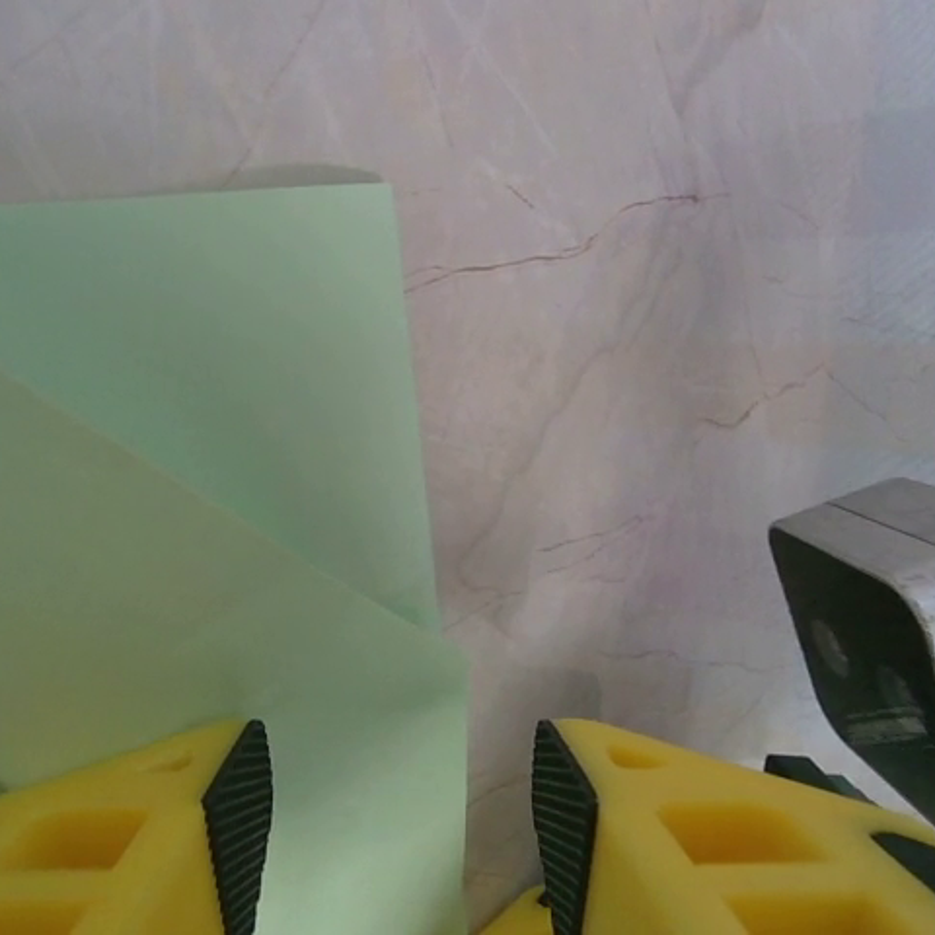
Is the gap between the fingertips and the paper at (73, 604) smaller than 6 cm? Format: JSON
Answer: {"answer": true}
